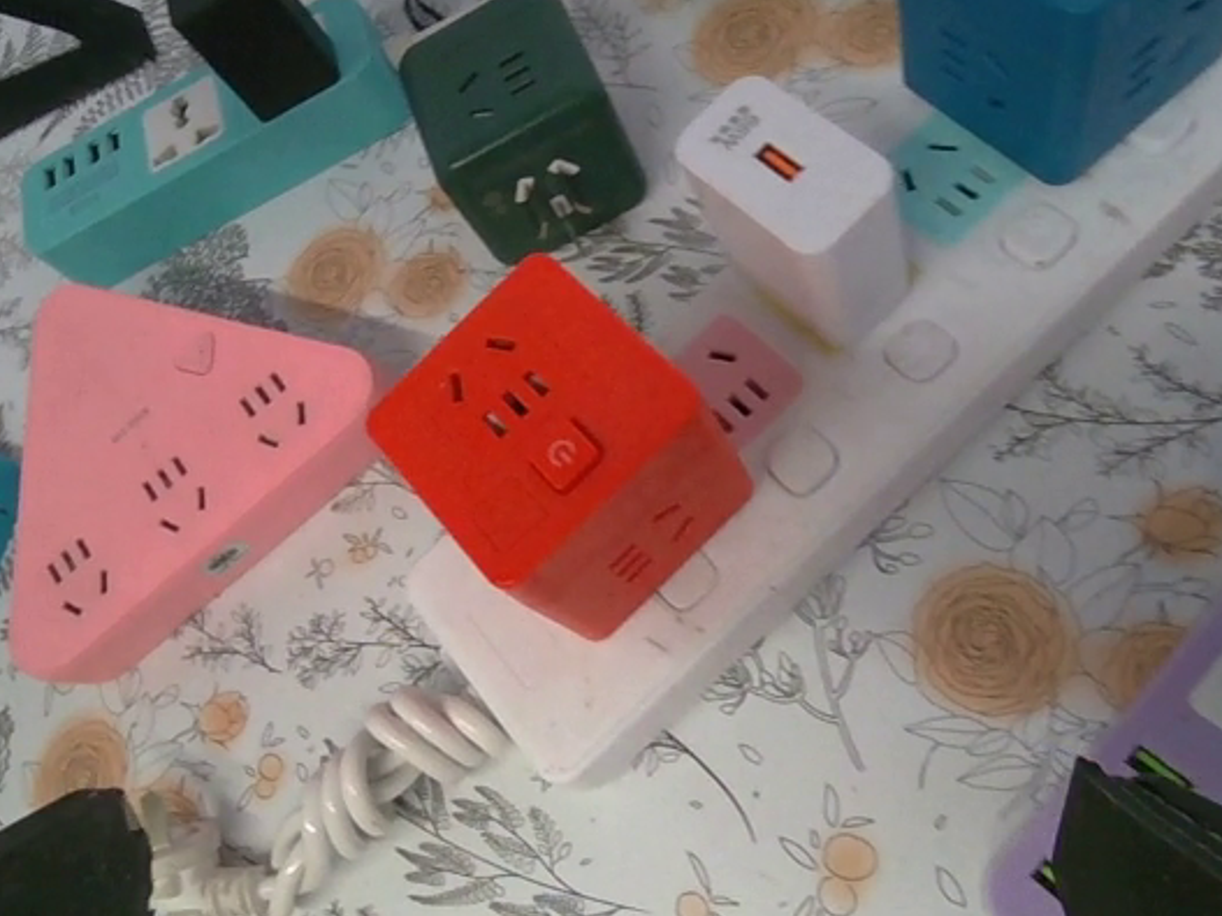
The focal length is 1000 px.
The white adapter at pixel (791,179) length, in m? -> 0.07 m
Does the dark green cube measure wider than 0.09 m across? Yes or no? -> No
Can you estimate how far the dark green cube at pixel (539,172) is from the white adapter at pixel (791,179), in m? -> 0.10 m
